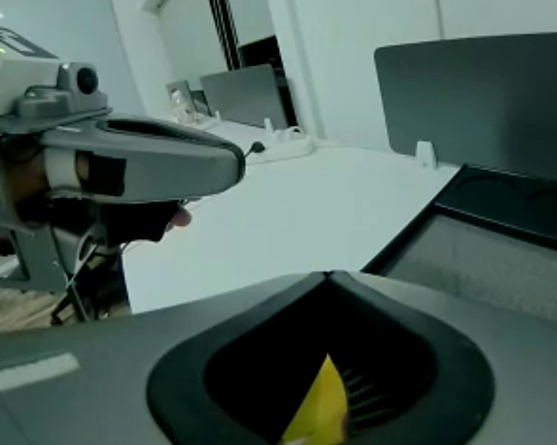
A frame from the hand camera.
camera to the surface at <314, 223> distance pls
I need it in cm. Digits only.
50.8
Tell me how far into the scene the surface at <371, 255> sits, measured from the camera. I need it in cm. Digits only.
40.4
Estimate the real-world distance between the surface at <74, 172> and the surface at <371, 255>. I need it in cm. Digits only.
36.3
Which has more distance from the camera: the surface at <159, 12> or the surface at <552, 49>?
surface at <159, 12>
